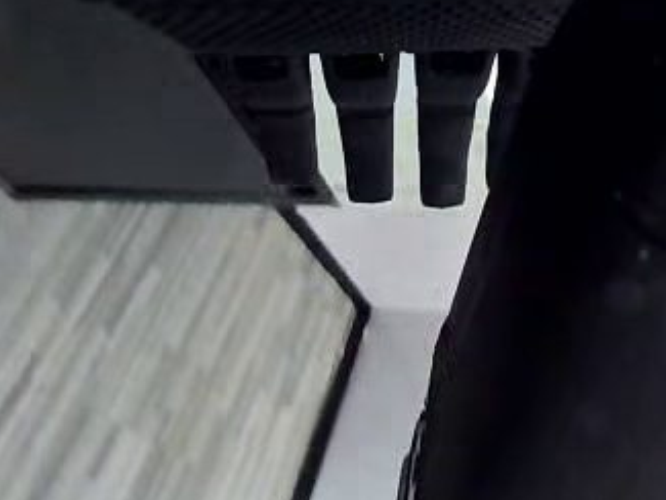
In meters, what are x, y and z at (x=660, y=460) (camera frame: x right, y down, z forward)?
(0.030, 0.020, 0.054)

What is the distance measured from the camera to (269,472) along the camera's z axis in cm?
148.7

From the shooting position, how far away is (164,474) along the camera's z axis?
1.22 metres

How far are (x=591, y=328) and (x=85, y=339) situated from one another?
3.622 ft

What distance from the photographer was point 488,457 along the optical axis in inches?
2.45

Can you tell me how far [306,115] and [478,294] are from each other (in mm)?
91

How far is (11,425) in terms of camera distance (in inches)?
38.51

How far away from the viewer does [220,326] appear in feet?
4.35

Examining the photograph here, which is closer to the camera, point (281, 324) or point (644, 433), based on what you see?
point (644, 433)

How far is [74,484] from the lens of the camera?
1062 millimetres

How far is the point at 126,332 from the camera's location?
1.14 metres

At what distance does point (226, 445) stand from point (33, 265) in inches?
22.17

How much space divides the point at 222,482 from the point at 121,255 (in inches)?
20.93

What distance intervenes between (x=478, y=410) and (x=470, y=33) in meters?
0.04

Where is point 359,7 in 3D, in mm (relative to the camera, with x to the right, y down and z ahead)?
(3, -27, 69)

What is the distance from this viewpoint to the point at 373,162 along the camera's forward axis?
0.16m

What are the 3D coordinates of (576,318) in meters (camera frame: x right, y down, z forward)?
(0.021, 0.006, 0.051)

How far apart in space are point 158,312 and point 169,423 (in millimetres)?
206

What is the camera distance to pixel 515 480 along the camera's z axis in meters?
0.06
